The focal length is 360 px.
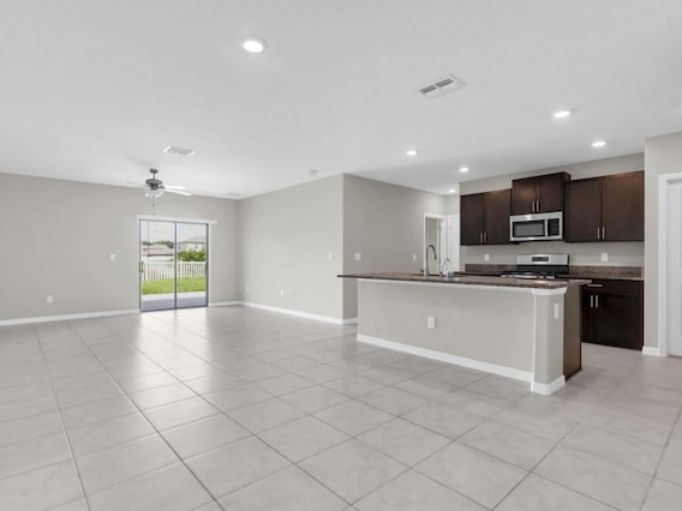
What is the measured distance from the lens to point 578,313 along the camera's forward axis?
3872mm

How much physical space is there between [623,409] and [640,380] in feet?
3.13

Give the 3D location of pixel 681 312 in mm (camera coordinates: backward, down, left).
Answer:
(-4334, 685, -4093)

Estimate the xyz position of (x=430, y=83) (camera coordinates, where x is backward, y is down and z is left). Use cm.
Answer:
(-305, -145, -75)

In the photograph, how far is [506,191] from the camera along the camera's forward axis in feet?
20.5

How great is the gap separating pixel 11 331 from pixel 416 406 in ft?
21.8

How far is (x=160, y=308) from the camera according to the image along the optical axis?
329 inches

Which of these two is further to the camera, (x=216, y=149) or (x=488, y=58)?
(x=216, y=149)

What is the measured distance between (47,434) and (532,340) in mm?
3953

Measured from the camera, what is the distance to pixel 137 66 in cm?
277

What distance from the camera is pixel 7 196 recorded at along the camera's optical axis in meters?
6.39

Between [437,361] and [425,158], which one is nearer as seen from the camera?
[437,361]

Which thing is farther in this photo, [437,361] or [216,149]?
[216,149]

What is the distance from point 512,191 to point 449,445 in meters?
4.99

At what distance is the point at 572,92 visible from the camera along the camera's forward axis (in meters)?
3.22

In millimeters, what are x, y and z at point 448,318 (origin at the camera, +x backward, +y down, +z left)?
(-4094, 714, -1218)

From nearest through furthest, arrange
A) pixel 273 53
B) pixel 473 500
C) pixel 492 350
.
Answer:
pixel 473 500 < pixel 273 53 < pixel 492 350

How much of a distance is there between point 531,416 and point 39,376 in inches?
181

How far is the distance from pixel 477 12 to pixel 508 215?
4.58 metres

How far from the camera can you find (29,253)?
21.6 ft

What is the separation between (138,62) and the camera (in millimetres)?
2724

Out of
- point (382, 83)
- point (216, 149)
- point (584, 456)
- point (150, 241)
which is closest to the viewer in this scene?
point (584, 456)

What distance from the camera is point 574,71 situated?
284 centimetres
